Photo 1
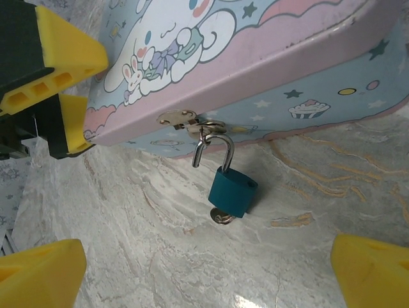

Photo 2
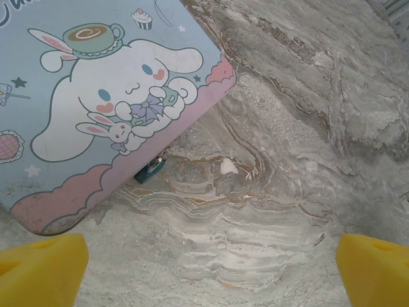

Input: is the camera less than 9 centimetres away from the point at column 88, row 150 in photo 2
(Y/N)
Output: N
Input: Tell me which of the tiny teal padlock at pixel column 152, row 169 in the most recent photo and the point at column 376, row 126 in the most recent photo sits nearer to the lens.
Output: tiny teal padlock at pixel column 152, row 169 in the most recent photo
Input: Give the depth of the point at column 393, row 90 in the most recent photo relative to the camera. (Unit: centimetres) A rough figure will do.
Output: 53
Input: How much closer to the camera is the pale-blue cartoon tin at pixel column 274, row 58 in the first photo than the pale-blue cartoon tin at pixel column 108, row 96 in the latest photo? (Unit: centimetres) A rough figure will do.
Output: 7
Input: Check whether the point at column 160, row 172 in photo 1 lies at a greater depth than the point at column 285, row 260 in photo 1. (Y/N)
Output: Y
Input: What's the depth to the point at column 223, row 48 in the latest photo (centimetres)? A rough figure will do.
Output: 31
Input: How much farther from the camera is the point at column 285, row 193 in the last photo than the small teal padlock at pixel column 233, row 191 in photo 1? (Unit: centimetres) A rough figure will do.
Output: 15
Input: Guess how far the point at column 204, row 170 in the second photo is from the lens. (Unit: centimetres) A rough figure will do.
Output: 25
